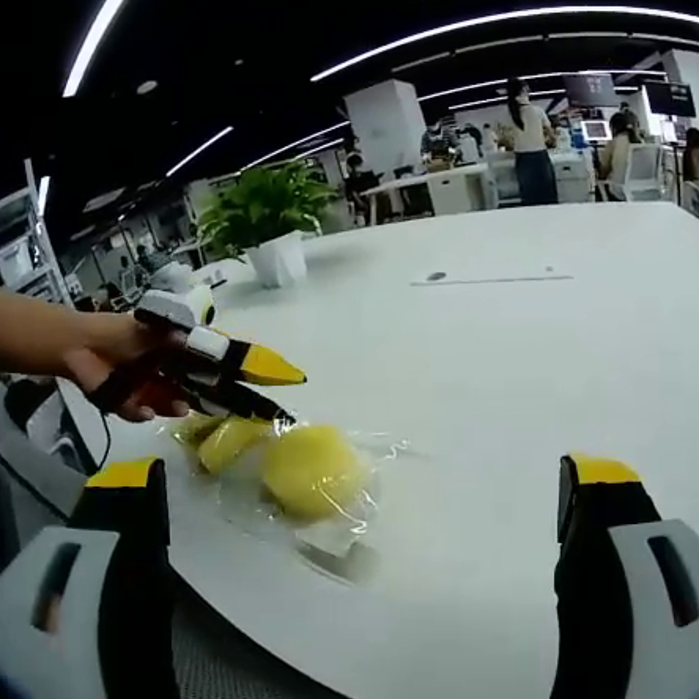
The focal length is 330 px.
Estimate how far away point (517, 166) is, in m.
2.338
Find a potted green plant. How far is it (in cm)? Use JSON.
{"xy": [260, 216], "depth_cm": 76.4}
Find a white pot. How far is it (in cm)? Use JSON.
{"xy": [277, 260], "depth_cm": 83.9}
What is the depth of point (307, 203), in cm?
83.0
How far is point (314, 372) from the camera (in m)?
0.438
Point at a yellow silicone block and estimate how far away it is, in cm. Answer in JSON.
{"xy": [314, 471], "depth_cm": 23.0}
